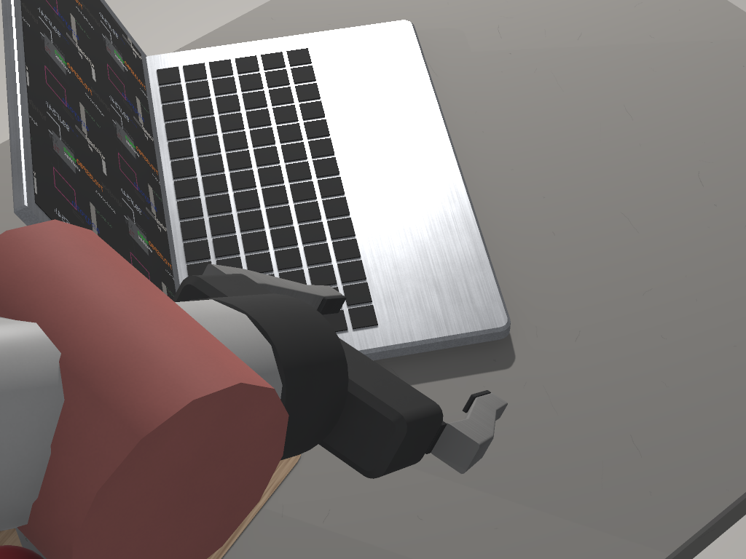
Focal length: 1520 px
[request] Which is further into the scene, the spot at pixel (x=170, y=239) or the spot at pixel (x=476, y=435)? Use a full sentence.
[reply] Of the spot at pixel (x=170, y=239) and the spot at pixel (x=476, y=435), the more distant from the viewpoint is the spot at pixel (x=170, y=239).
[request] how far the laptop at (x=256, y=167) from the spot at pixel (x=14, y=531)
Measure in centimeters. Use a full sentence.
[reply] Going straight from the laptop at (x=256, y=167) to the spot at pixel (x=14, y=531) covers 30.4 cm.
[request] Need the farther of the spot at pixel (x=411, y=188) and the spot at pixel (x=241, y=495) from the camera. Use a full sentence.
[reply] Of the spot at pixel (x=411, y=188) and the spot at pixel (x=241, y=495), the more distant from the viewpoint is the spot at pixel (x=411, y=188).
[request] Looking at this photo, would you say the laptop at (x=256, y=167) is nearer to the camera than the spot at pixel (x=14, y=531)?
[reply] no
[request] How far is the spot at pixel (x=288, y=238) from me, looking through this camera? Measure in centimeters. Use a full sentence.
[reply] The spot at pixel (x=288, y=238) appears at a camera distance of 98.9 cm.
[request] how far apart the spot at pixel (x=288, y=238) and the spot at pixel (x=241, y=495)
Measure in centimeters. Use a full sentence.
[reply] The estimated distance from the spot at pixel (x=241, y=495) to the spot at pixel (x=288, y=238) is 50.6 cm.
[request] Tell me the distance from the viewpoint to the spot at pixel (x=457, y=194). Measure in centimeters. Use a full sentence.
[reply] The spot at pixel (x=457, y=194) sits 101.3 cm from the camera.
